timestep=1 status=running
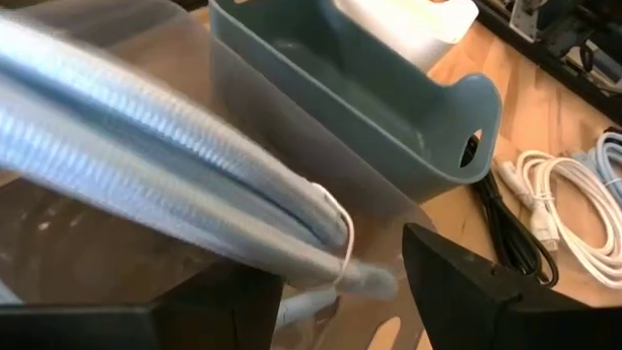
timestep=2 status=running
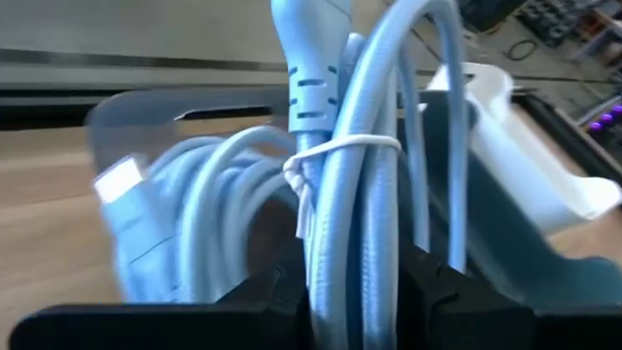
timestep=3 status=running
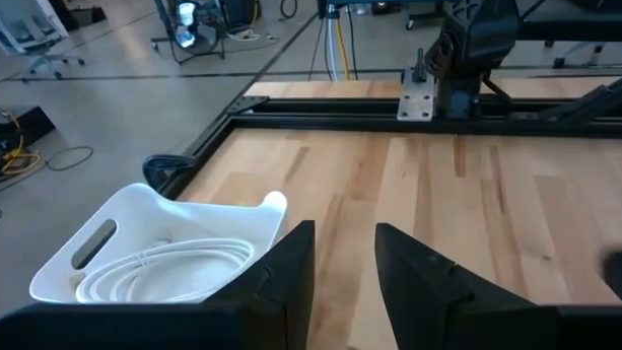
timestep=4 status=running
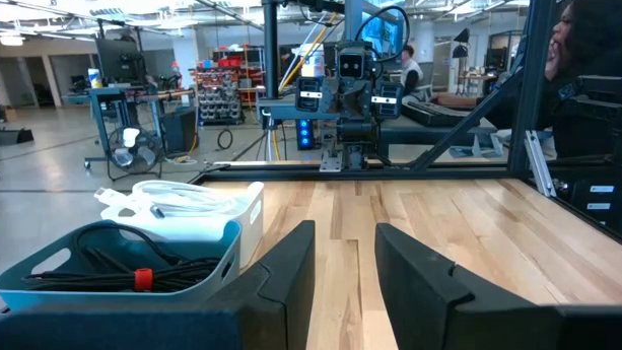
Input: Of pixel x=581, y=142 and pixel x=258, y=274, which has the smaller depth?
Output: Pixel x=258, y=274.
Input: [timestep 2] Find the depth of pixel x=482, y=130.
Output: Approx. 30 cm.
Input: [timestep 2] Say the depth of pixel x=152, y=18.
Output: Approx. 170 cm.
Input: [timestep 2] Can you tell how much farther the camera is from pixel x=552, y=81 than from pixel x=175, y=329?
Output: Approx. 360 cm.
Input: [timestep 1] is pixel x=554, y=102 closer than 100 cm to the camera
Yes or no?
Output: Yes.
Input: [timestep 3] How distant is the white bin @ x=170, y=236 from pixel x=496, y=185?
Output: Approx. 39 cm.
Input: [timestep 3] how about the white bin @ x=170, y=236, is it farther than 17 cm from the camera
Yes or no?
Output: Yes.
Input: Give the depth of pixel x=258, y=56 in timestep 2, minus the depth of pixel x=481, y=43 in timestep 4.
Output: -174 cm.
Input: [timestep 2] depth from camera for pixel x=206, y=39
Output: Approx. 179 cm.
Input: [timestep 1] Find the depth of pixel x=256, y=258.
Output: Approx. 7 cm.
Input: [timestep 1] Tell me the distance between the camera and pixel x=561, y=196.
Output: Approx. 35 cm.
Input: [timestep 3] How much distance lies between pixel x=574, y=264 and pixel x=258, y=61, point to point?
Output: Approx. 335 cm.
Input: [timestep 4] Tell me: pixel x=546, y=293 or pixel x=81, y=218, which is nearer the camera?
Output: Pixel x=546, y=293.
